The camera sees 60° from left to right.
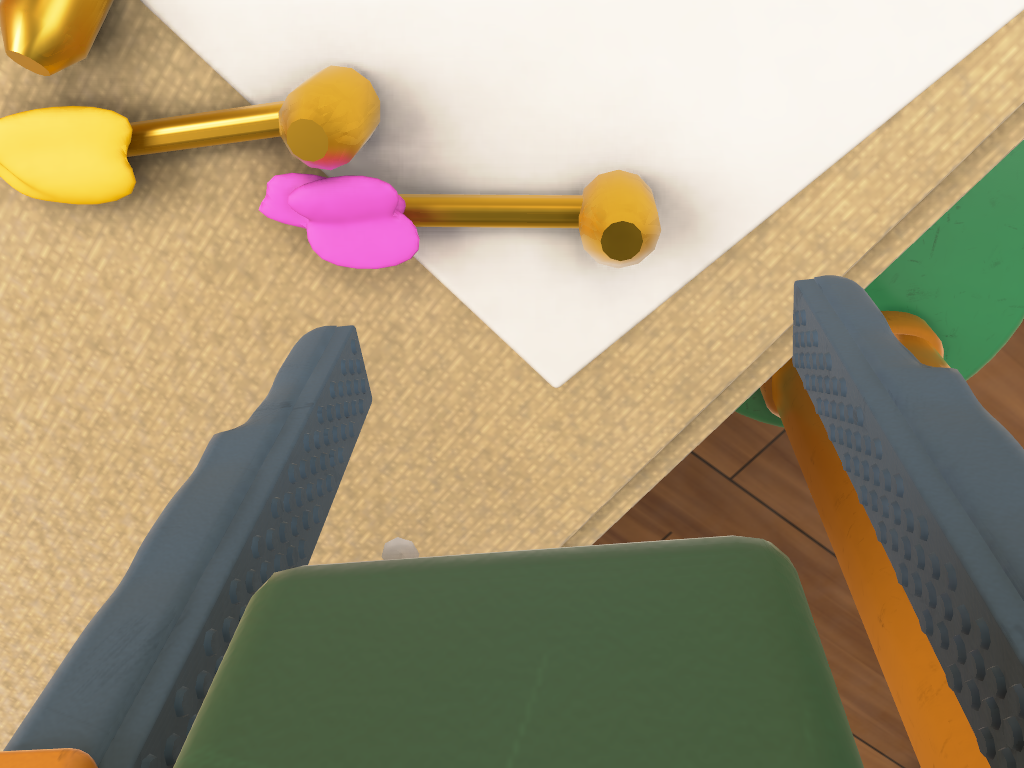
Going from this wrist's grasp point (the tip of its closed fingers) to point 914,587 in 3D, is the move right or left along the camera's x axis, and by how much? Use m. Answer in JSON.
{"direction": "right", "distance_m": 0.036}

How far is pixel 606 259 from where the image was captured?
0.216 meters

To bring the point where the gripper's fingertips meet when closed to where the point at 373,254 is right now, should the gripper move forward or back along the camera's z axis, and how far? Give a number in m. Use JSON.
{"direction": "forward", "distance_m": 0.059}

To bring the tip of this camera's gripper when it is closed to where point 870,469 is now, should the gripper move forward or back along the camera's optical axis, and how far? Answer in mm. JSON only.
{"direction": "back", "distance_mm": 49}

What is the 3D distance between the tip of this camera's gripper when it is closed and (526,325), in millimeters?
84

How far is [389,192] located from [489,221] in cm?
2.7

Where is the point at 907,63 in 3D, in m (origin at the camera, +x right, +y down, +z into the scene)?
(0.094, -0.076, 0.212)

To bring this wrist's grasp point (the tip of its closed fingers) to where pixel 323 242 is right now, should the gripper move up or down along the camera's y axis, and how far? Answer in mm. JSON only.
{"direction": "up", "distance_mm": 28}

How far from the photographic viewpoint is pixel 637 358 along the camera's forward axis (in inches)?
10.10

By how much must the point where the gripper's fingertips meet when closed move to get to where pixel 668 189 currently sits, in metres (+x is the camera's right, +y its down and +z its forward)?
(0.029, -0.043, 0.062)

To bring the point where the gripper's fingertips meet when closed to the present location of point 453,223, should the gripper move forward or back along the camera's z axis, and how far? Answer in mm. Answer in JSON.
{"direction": "forward", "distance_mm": 62}

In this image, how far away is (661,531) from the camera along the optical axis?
3.891 feet

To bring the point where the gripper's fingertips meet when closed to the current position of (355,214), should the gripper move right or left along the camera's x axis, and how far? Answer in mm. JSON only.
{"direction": "left", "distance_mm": 50}

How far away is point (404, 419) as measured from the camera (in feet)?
0.889

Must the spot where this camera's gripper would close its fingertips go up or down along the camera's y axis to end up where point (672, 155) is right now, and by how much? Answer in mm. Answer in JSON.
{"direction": "up", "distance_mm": 50}

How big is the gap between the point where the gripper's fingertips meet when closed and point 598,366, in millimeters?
91

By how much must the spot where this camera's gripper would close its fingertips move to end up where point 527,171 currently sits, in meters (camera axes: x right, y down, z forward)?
(-0.008, -0.047, 0.062)

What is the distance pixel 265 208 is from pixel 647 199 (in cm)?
9.6

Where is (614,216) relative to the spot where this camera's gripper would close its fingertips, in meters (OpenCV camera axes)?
(0.013, -0.032, 0.042)
